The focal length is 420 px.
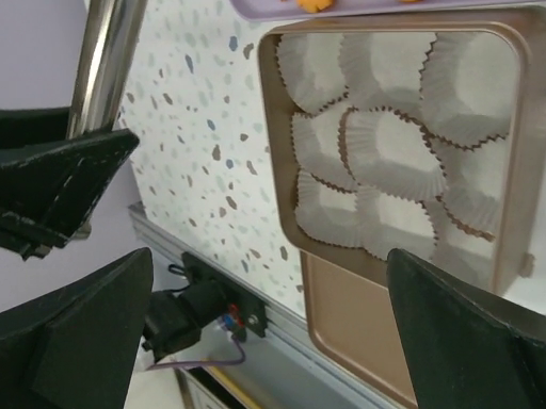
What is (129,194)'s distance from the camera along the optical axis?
2.703 feet

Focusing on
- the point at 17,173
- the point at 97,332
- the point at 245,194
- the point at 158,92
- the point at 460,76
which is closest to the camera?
the point at 97,332

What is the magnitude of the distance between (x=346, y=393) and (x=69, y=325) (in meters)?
0.499

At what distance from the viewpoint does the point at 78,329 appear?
0.091 m

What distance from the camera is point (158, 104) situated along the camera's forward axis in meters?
0.576

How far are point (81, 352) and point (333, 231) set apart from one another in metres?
0.308

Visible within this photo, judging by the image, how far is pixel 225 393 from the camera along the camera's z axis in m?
0.780

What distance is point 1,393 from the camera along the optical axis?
0.065 meters

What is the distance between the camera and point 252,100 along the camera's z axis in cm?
42.8

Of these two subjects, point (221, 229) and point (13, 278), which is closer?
point (221, 229)

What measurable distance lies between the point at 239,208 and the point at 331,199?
172 mm

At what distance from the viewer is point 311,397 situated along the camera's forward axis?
0.590 m

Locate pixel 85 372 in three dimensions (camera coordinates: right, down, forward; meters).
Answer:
(-0.043, 0.038, 0.094)

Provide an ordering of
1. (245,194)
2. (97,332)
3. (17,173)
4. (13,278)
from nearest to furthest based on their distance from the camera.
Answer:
(97,332) < (17,173) < (245,194) < (13,278)

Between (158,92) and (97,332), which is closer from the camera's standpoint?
(97,332)

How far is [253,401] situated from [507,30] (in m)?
0.724

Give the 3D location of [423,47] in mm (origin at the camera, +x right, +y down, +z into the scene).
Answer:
(97, -102, 270)

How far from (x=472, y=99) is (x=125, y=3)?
214mm

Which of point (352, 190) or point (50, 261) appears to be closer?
point (352, 190)

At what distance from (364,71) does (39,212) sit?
23.3cm

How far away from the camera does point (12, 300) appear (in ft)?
2.376

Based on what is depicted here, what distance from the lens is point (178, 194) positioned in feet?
2.132

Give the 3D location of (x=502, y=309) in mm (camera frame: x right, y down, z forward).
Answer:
(49, 22, 88)
